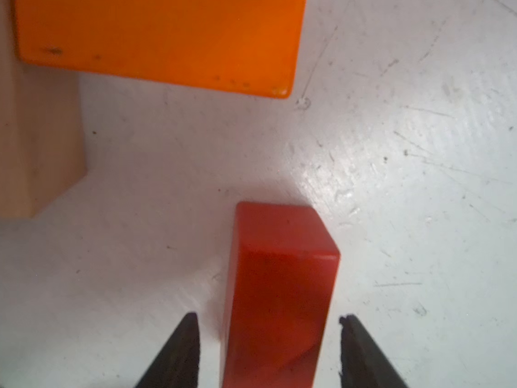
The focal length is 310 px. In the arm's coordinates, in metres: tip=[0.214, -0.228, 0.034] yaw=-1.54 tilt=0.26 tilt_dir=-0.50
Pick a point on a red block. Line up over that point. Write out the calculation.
Red block: pixel (277, 263)
Going straight down, the gripper lands at: (266, 331)
Gap right in the image ~ 0.002 m
Gap up in the image ~ 0.026 m
Image right, in the arm's axes = (cos(yaw), sin(yaw)) = (cos(-1.54), sin(-1.54)) = (0.031, -1.000)
Image up, in the arm's axes = (-sin(yaw), cos(yaw)) = (1.000, 0.031)
Move = gap right * image right + gap up * image up = 0.002 * (0.031, -1.000) + 0.026 * (1.000, 0.031) = (0.026, -0.001) m
New position = tip + move = (0.214, -0.228) + (0.026, -0.001) = (0.240, -0.229) m
Distance to move = sqrt(0.026**2 + (-0.001)**2) = 0.026 m
Already lined up (within 0.02 m)? 0.026 >= 0.02, so no
